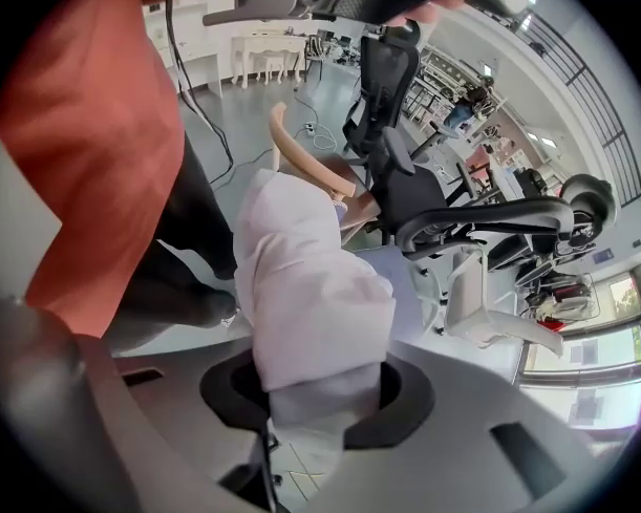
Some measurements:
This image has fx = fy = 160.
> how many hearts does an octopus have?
Three
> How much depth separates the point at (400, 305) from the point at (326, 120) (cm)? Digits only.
100.1
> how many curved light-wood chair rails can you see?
One
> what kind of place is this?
An indoor office or workshop space
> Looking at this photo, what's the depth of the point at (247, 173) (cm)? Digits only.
108.9
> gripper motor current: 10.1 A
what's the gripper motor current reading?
10.1 A
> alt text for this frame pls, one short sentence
A wrist camera view of pale cloth near the gripper, with chairs and a person in dark legwear around it.
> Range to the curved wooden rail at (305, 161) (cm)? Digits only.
31.3
